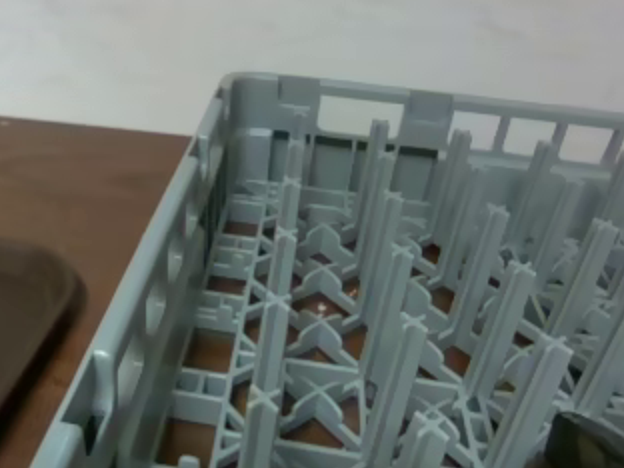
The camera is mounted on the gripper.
Seen from the camera, the surface at (179,151) lies at a depth of 0.573 m.
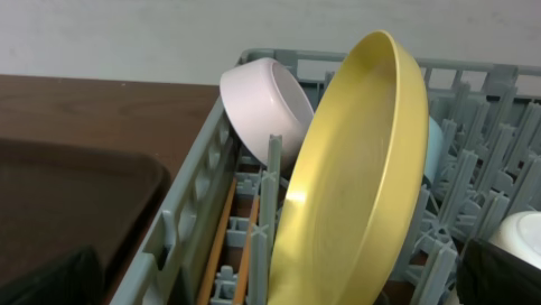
Seen from the camera, the surface at (113,211) lies at a depth of 0.350 m.
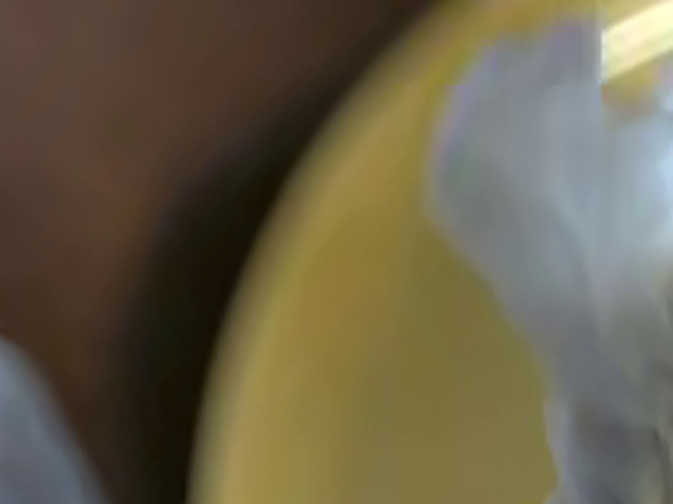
Seen from the camera, the surface at (248,56) lies at a depth of 0.186 m.
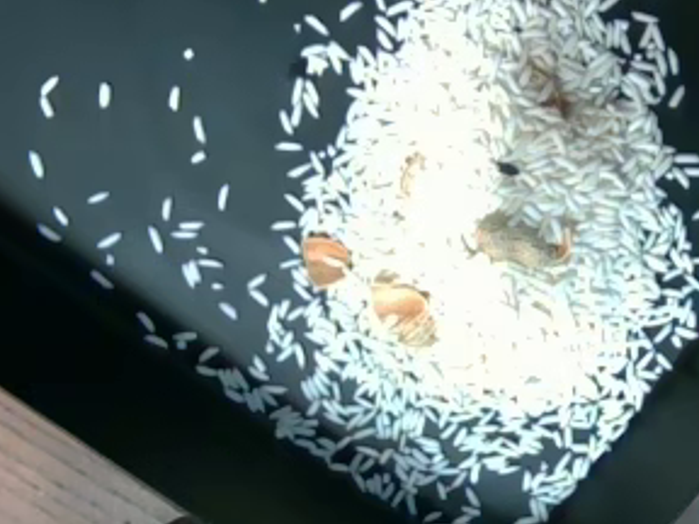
Seen from the camera, the surface at (343,95) lies at a depth of 0.205 m.
